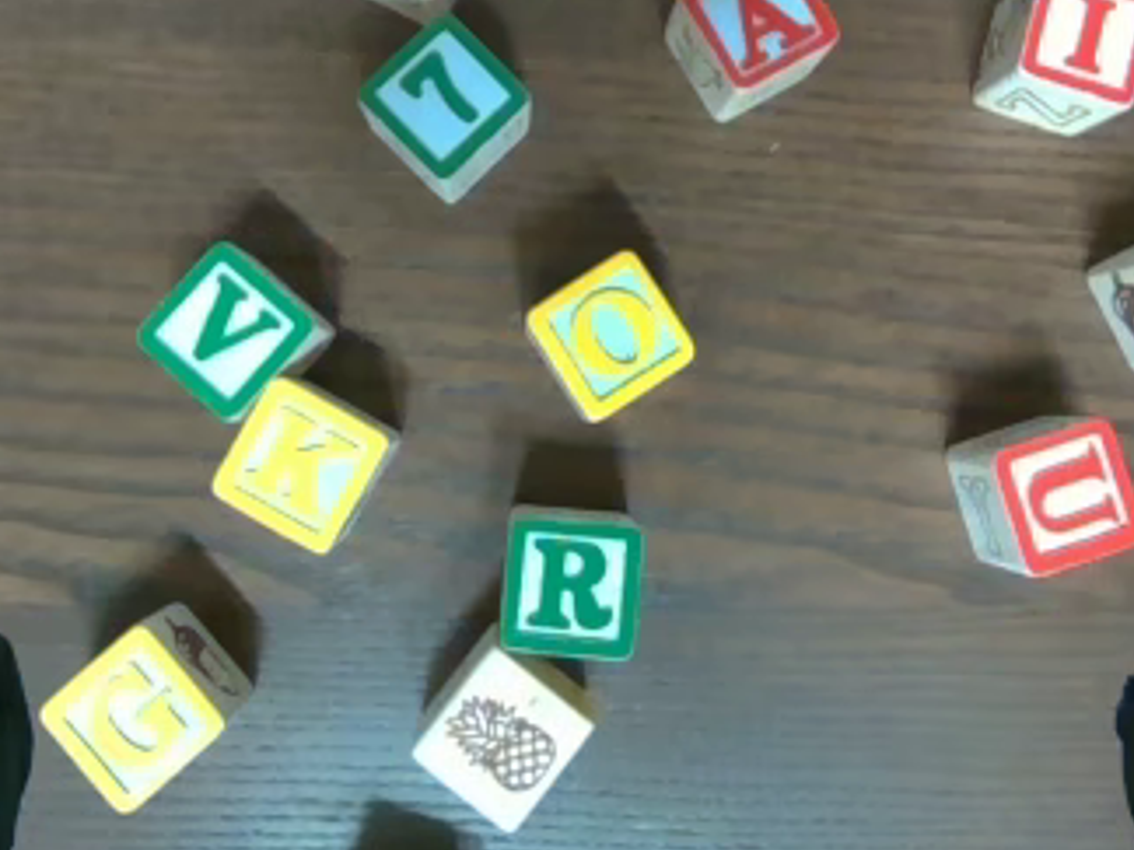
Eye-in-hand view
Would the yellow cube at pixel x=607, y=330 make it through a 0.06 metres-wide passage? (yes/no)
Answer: yes
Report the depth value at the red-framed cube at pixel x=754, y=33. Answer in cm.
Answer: 26.8 centimetres
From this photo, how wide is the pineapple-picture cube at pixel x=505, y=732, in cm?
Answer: 3.1 centimetres
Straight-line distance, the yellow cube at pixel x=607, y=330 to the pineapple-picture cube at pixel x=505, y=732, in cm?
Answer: 9.2 centimetres
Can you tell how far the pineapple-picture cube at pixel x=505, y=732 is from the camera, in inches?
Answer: 9.8 inches
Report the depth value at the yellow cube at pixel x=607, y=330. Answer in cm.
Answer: 25.9 centimetres
